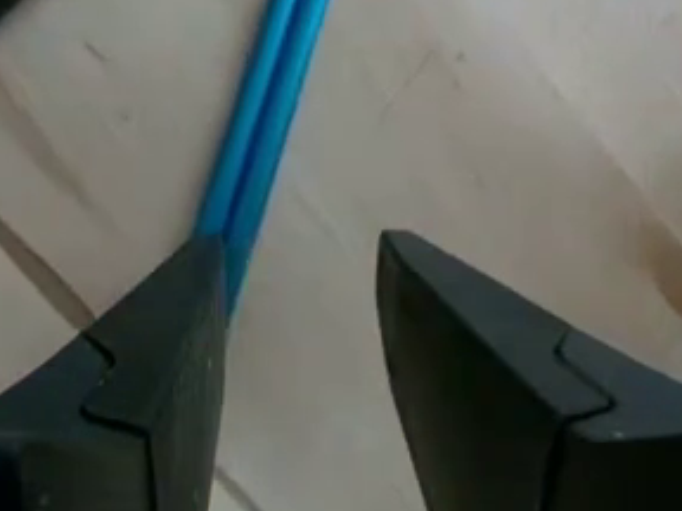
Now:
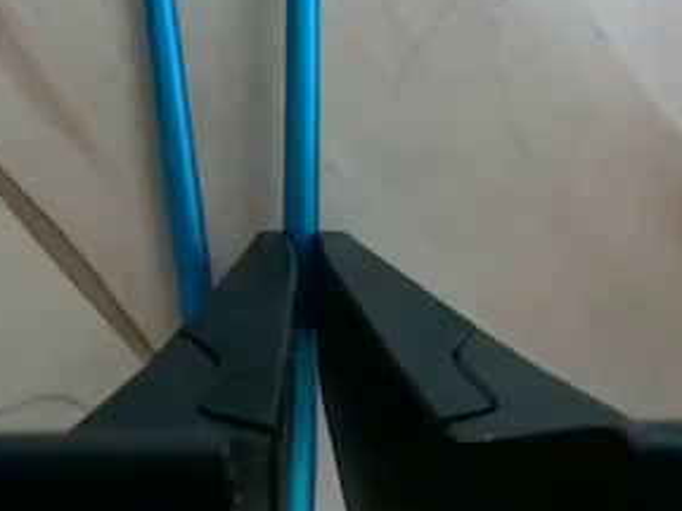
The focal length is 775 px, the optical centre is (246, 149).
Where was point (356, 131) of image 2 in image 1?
[335, 182]
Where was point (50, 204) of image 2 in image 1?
[59, 260]
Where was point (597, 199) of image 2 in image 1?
[553, 235]
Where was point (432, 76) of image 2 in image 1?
[402, 130]
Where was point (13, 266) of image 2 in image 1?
[25, 318]
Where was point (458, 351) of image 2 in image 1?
on the gripper
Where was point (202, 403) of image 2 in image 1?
on the gripper
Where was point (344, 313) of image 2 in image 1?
on the gripper
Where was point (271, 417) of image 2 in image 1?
on the gripper
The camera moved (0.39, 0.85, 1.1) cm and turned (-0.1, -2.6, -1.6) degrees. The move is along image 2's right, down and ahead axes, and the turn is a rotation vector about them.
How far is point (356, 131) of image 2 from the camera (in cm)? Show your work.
Same point in image 1: (335, 182)
Lens distortion: small
Corrected for the turn = (335, 182) rotated by (0.1, 2.6, 1.6) degrees = (370, 184)
Parallax in y = 184 − 131 = 53 px
Pixels from centre = 184 − 149 = 35 px
Depth = (focal length × move down − pixels from centre × move ahead) ÷ parallax = (775 × 0.85 − 35 × 1.1) ÷ 53 = (658.75 − 38.5) ÷ 53 = 620.25 ÷ 53 = 11.7 cm
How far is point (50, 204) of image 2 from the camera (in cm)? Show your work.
Same point in image 1: (59, 260)
Lens distortion: small
Corrected for the turn = (59, 260) rotated by (0.1, 2.6, 1.6) degrees = (93, 253)
Parallax in y = 253 − 204 = 49 px
Pixels from centre = 253 − 149 = 104 px
Depth = (focal length × move down − pixels from centre × move ahead) ÷ parallax = (775 × 0.85 − 104 × 1.1) ÷ 49 = (658.75 − 114.4) ÷ 49 = 544.35 ÷ 49 = 11.1 cm
